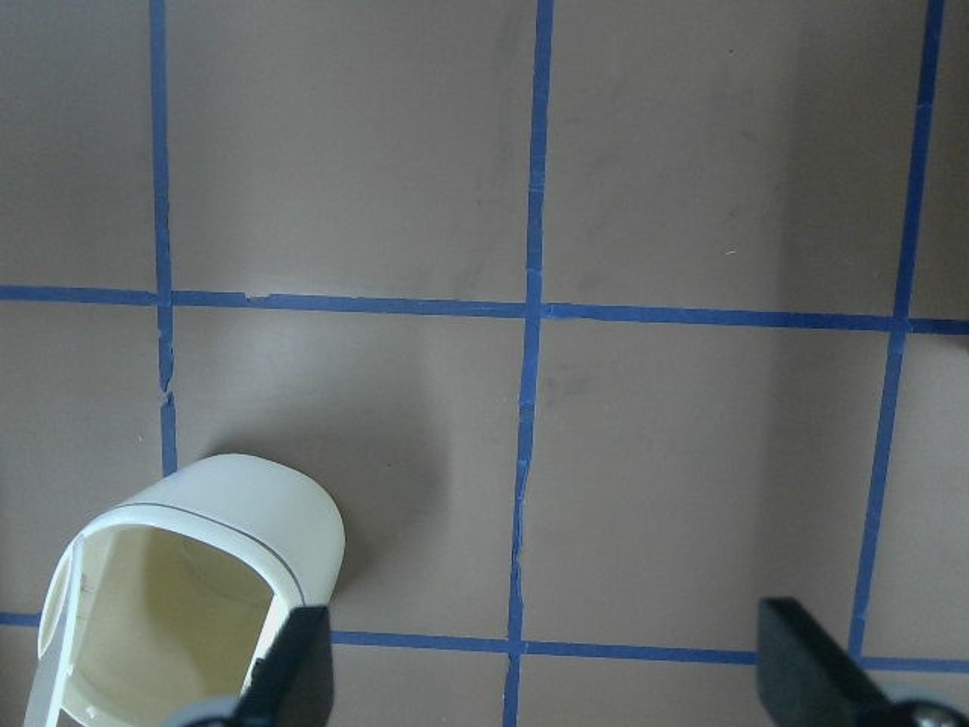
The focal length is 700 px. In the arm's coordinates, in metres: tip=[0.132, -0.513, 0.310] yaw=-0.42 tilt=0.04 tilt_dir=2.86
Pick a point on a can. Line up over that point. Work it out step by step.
Can: at (249, 523)
Going straight down, the gripper lands at: (526, 405)
Error right in the picture: about -0.148 m
Error up in the picture: about -0.044 m
Picture right, in the arm's axes = (cos(yaw), sin(yaw)) = (cos(-0.42), sin(-0.42)) = (0.913, -0.408)
Picture up, in the arm's axes = (-sin(yaw), cos(yaw)) = (0.408, 0.913)
Move = error right * picture right + error up * picture up = -0.148 * (0.913, -0.408) + (-0.044) * (0.408, 0.913) = (-0.153, 0.020) m
Target = tip + move = (0.132, -0.513) + (-0.153, 0.020) = (-0.021, -0.493) m
Distance to move = sqrt((-0.153)^2 + 0.020^2) = 0.154 m
Already lined up (within 0.02 m)? 0.154 >= 0.02, so no
